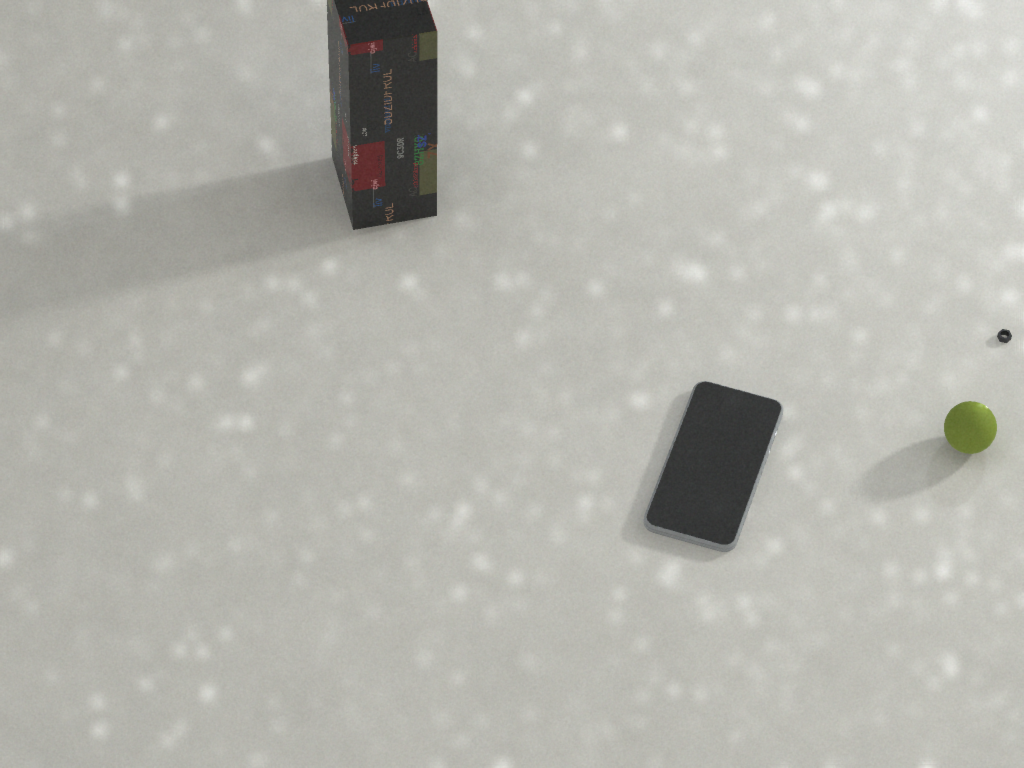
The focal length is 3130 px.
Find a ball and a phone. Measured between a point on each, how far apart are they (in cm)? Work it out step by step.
Ball: pixel (970, 427), depth ≈ 234.1 cm
Phone: pixel (713, 466), depth ≈ 234.7 cm
Offset in the image plane ≈ 19.4 cm
Depth offset = 234.7 - 234.1 = 0.6 cm
Total distance = √(offset in the image plane² + depth offset²) = √(19.4² + 0.6²) = 19.4 cm
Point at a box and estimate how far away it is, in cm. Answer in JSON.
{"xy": [384, 108], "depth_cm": 239.8}
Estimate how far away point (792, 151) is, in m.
2.562
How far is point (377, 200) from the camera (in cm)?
247.7
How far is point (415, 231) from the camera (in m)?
2.499
